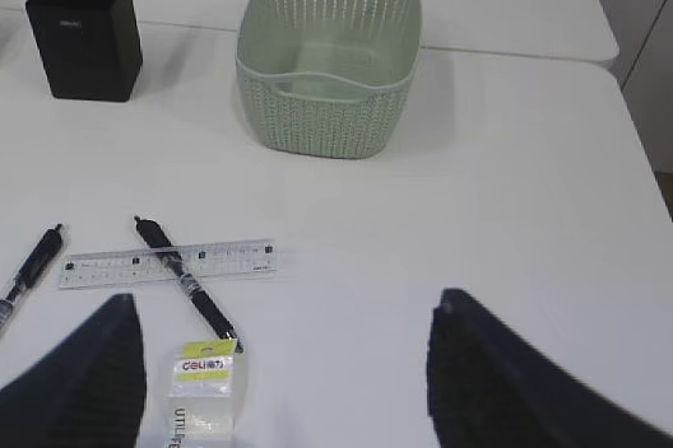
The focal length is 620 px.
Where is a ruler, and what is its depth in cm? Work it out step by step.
Position in the image: (114, 269)
Edges: (60, 273), (275, 255)
Span in the image = √((275 - 60)² + (273 - 255)²) = 216 px
True span ≈ 16.0 cm
Distance = focal length × true span / span in the image = 620 × 16.0 / 216 = 45.9 cm
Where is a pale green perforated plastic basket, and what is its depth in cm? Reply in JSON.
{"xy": [326, 42], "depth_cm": 67.8}
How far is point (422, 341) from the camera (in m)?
0.433
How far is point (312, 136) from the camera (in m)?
0.533
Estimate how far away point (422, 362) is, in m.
0.423
